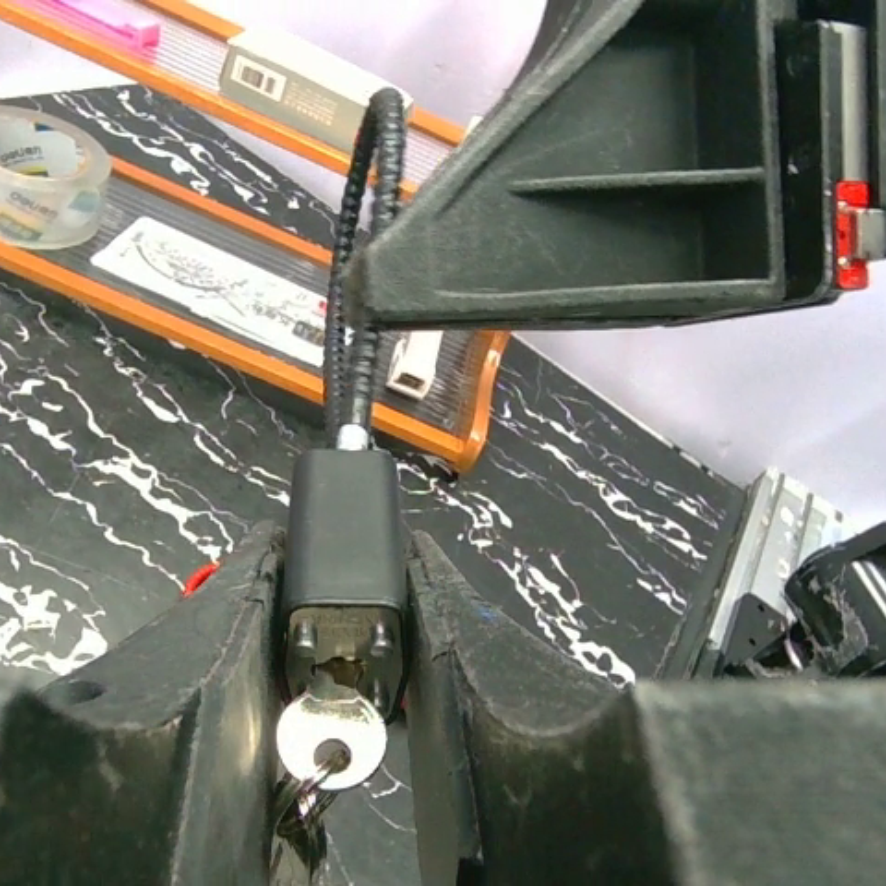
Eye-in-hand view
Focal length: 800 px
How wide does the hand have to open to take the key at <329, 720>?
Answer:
0.6 in or so.
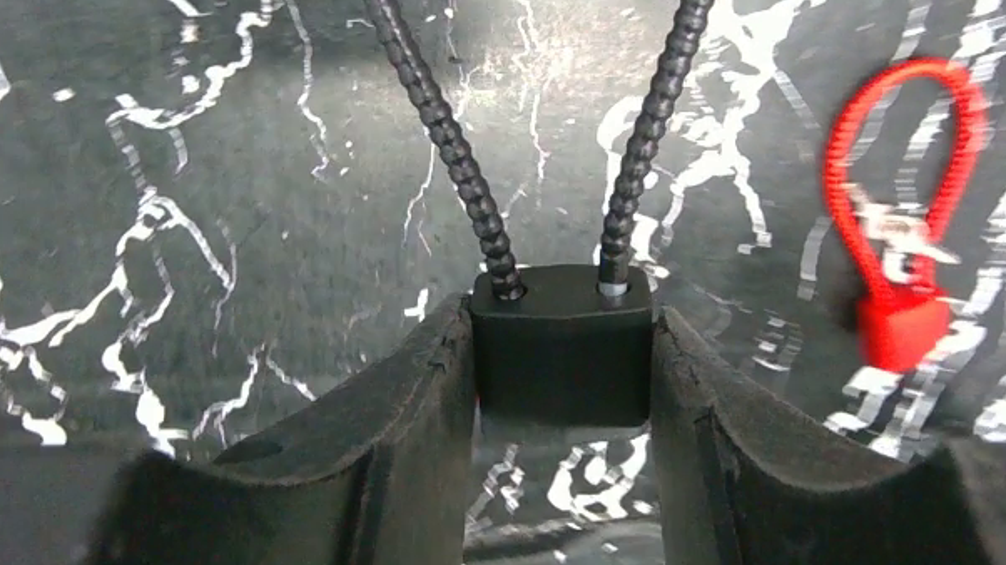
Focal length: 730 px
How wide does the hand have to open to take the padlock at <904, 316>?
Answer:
1.5 in or so.
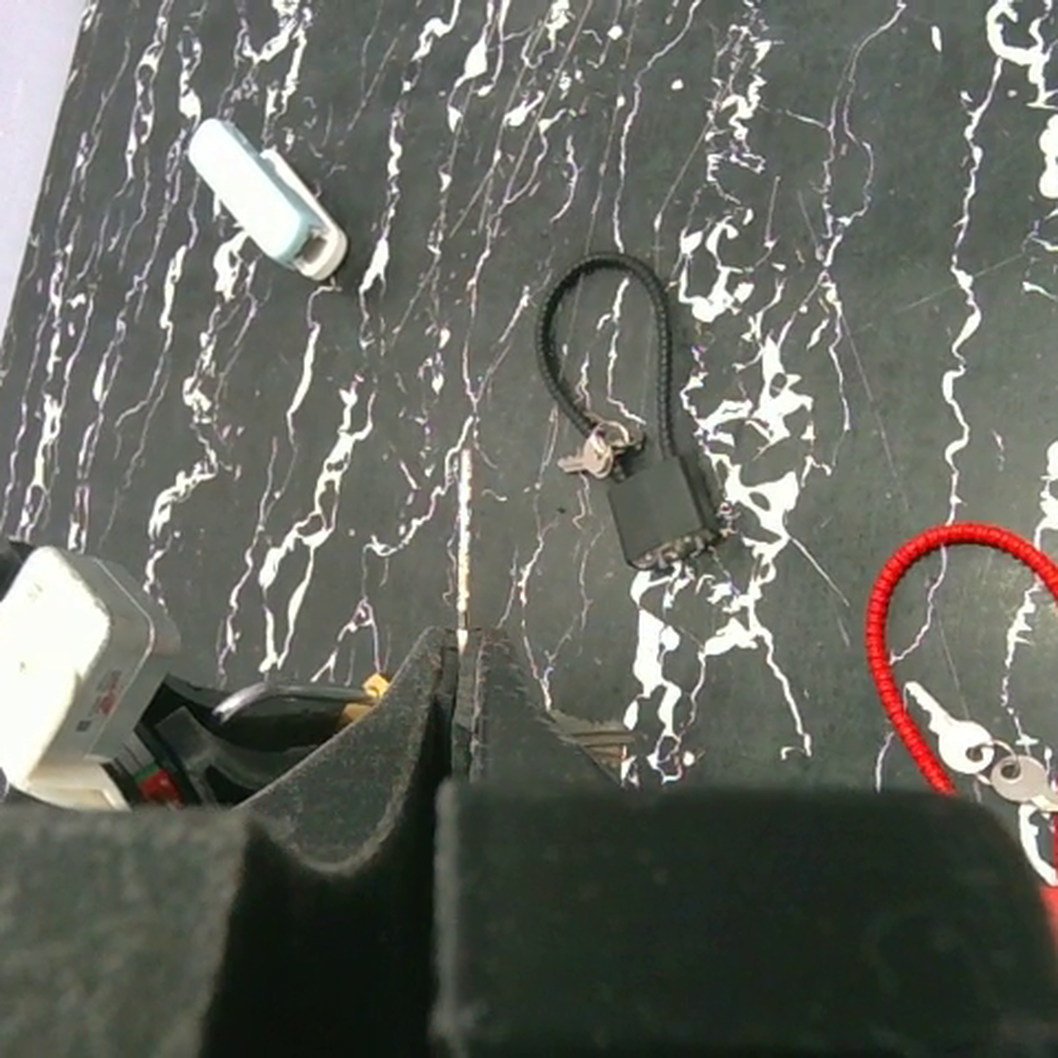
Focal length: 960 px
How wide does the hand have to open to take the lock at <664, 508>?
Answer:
1.4 in or so.
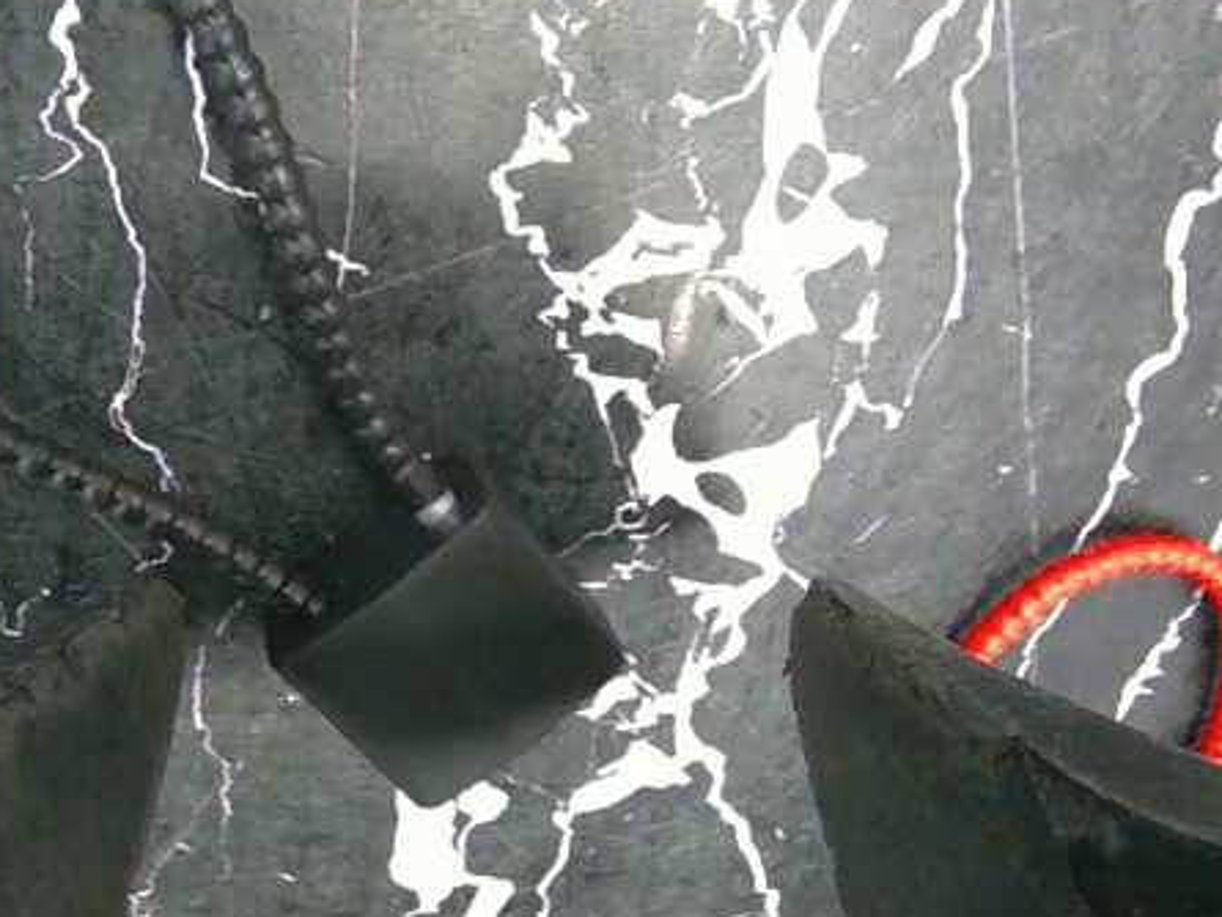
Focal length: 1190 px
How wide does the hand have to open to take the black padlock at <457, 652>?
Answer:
1.4 in or so.
